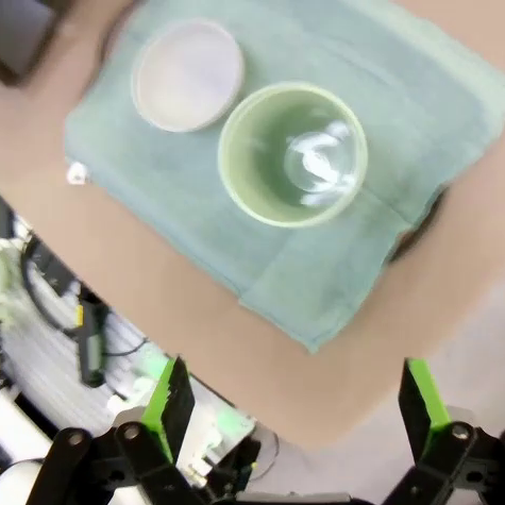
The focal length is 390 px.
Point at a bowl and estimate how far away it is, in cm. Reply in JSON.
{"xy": [291, 151], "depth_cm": 37.4}
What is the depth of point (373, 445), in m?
1.48
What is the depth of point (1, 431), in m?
0.74
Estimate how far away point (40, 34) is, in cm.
39.7
